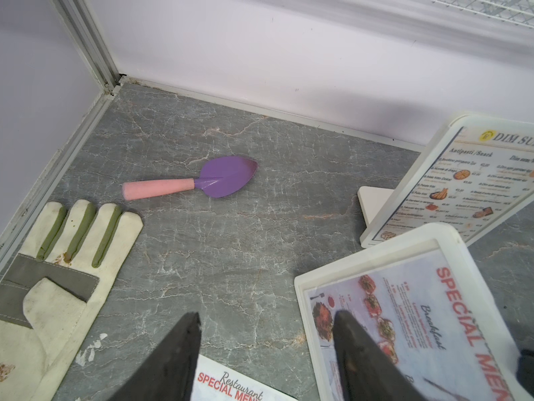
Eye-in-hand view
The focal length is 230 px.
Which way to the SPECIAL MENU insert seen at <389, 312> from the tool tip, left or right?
Right
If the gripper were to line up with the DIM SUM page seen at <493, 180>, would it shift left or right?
Right
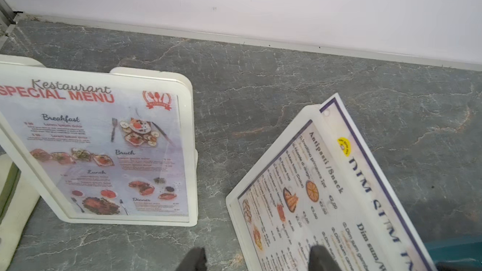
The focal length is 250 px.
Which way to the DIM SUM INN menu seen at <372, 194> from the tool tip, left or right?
Right
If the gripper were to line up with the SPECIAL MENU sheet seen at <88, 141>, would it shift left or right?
Left
